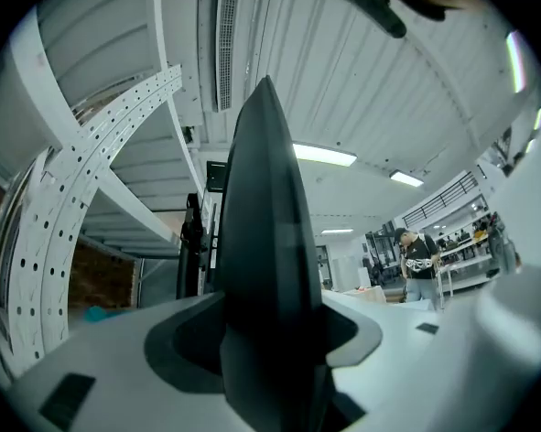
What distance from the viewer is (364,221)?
455.4cm

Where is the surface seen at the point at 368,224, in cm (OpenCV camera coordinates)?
(389.3, 30.9, 488.7)

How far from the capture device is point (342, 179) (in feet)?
8.23

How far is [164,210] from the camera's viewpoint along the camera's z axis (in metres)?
1.05

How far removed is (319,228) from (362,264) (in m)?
2.84

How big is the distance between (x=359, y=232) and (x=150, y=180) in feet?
21.82

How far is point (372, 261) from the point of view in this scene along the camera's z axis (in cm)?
507.9

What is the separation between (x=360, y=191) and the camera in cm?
289.6

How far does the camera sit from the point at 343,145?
5.870ft

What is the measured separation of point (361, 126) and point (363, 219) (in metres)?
3.71

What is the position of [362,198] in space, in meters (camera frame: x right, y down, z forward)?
(2.324, -0.466, 3.140)

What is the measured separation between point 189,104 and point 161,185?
0.75 metres

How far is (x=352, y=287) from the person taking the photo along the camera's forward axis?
4.44 m

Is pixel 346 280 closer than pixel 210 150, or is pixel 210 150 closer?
pixel 210 150

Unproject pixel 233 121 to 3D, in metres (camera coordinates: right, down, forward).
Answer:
(-0.409, -1.102, 1.398)

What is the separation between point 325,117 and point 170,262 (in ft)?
7.15

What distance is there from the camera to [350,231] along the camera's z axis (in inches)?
170.87

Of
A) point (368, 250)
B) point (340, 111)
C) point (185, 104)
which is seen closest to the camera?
point (185, 104)

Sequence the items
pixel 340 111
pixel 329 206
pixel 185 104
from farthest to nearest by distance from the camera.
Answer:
pixel 329 206, pixel 340 111, pixel 185 104

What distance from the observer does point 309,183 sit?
8.392ft

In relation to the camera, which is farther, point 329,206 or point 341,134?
point 329,206

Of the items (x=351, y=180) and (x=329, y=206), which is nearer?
(x=351, y=180)

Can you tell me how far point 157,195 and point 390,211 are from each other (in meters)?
5.92
